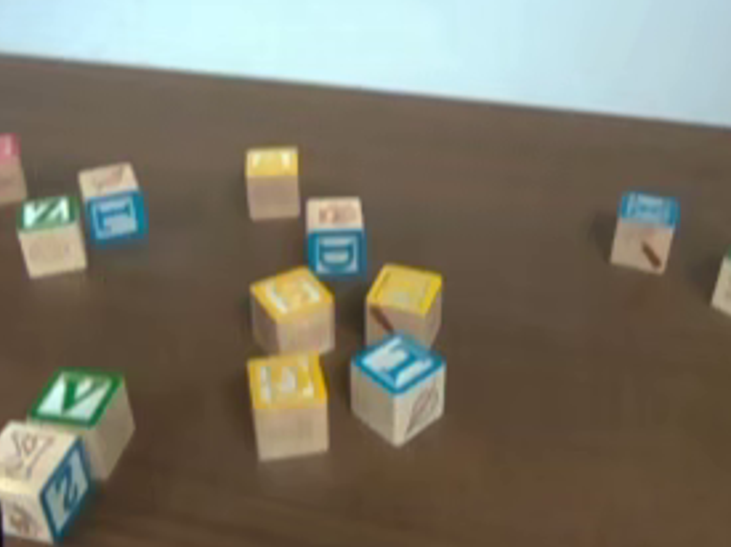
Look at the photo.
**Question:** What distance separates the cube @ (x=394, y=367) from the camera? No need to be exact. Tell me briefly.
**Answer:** About 15 in from the camera.

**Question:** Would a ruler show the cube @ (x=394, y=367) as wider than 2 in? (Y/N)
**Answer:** N

